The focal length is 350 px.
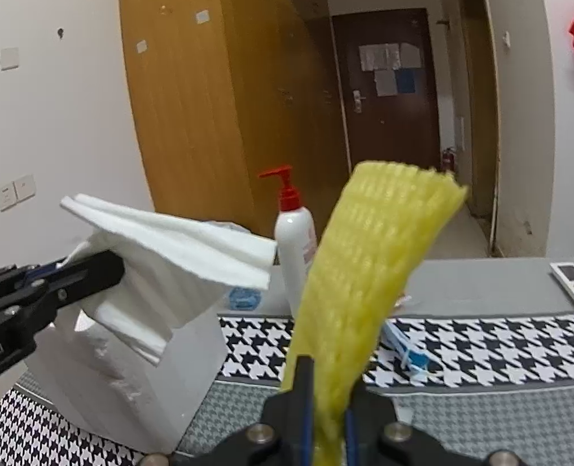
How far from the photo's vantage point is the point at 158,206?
1.762 m

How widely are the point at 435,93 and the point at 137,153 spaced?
10.079 ft

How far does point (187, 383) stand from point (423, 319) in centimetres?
29.2

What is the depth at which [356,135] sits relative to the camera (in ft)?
12.345

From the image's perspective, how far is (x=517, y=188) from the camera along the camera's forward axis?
146.7 centimetres

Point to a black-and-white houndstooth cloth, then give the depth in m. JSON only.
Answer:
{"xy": [485, 367], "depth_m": 0.300}

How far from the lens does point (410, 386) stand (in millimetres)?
306

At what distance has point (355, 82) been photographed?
11.610 ft

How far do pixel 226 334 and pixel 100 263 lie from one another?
328mm

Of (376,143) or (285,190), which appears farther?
(376,143)

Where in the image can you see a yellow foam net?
(372, 277)

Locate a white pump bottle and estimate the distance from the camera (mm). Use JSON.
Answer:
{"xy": [295, 248], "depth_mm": 414}

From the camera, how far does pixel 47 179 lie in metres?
1.133

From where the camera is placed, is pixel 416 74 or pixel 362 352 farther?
pixel 416 74

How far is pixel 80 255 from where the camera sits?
0.500ft

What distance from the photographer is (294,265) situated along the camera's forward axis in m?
0.419

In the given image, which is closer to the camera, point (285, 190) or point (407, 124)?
point (285, 190)

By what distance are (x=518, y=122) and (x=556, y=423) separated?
1602 mm

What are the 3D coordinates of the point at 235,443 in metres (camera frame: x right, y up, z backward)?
(-0.013, -0.046, -0.067)

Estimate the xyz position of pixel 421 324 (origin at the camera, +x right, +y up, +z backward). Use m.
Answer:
(0.167, -0.112, -0.396)
